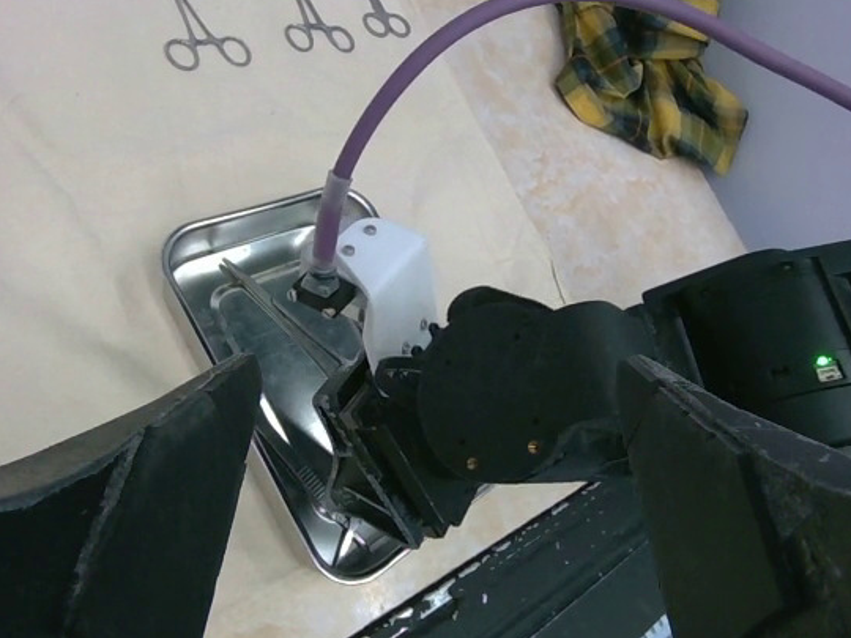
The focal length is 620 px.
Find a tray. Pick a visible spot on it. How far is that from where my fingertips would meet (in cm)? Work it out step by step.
Where the fingertips would meet: pixel (438, 371), depth ~ 14.9 cm
Tray: pixel (263, 237), depth ~ 44.4 cm
Forward = object depth - fingertip depth = 44.4 - 14.9 = 29.5 cm
Right of the fingertips ~ -12.4 cm
Down from the fingertips ~ -5.9 cm
Total distance = sqrt(forward**2 + right**2 + down**2) = sqrt(29.5**2 + (-12.4)**2 + (-5.9)**2) = 32.5 cm
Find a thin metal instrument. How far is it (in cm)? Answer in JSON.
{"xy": [191, 43], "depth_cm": 48.6}
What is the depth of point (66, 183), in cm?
39.3
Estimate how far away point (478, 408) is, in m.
0.192
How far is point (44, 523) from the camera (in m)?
0.070
